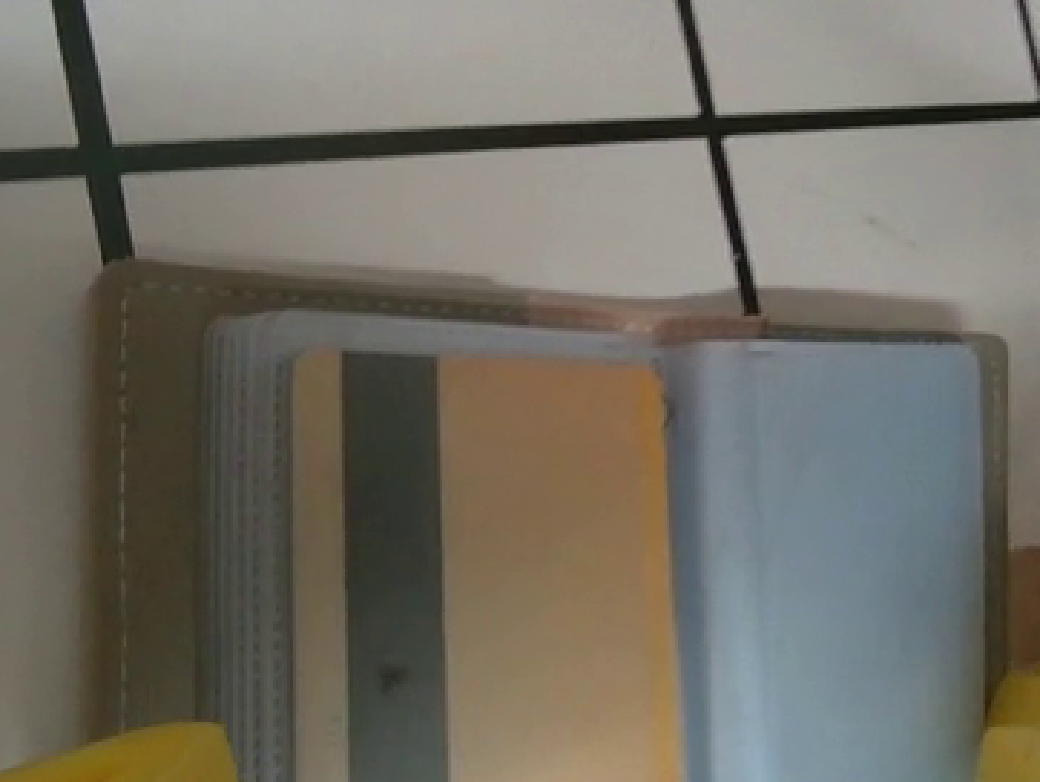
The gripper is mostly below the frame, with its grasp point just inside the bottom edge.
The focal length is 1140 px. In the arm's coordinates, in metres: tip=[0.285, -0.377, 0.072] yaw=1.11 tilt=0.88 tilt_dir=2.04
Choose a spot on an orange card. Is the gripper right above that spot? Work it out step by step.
Orange card: at (538, 677)
Going straight down, the gripper lands at: (372, 729)
Gap right in the picture ≈ 0.022 m
Gap up in the picture ≈ 0.004 m
Picture right, in the arm's axes = (cos(yaw), sin(yaw)) = (cos(1.11), sin(1.11)) = (0.445, 0.896)
Picture up, in the arm's axes = (-sin(yaw), cos(yaw)) = (-0.896, 0.445)
Move = gap right · picture right + gap up · picture up = 0.022 · (0.445, 0.896) + 0.004 · (-0.896, 0.445) = (0.006, 0.021) m
Target = tip + move = (0.285, -0.377) + (0.006, 0.021) = (0.291, -0.356) m
Length of the move = √(0.006² + 0.021²) = 0.022 m
Lined up (within 0.02 m)? 0.022 ≥ 0.02, so no
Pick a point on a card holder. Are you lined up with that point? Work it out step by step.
Card holder: at (840, 593)
Going straight down, the gripper lands at: (372, 729)
Gap right in the picture ≈ 0.081 m
Gap up in the picture ≈ 0.015 m
Picture right, in the arm's axes = (cos(yaw), sin(yaw)) = (cos(1.11), sin(1.11)) = (0.445, 0.896)
Picture up, in the arm's axes = (-sin(yaw), cos(yaw)) = (-0.896, 0.445)
Move = gap right · picture right + gap up · picture up = 0.081 · (0.445, 0.896) + 0.015 · (-0.896, 0.445) = (0.023, 0.079) m
Target = tip + move = (0.285, -0.377) + (0.023, 0.079) = (0.308, -0.298) m
Length of the move = √(0.023² + 0.079²) = 0.082 m
Lined up (within 0.02 m)? 0.082 ≥ 0.02, so no
